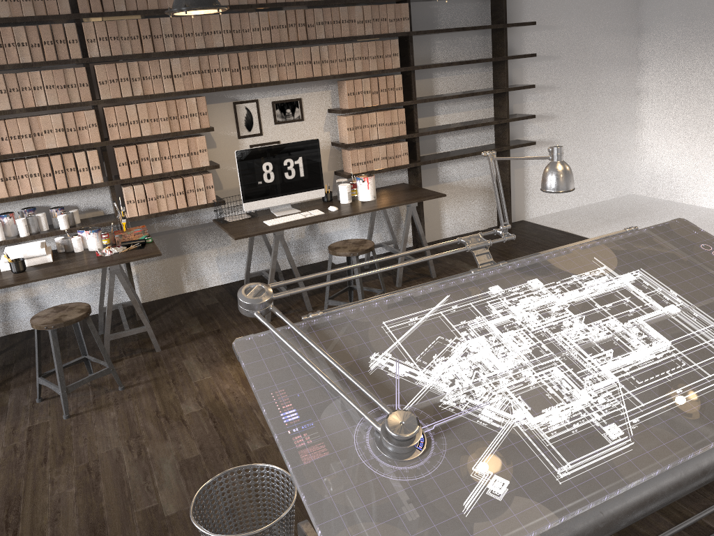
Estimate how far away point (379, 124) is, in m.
5.11
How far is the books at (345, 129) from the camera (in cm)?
503.4
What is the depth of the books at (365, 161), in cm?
517.3
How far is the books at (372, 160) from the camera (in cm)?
519.6
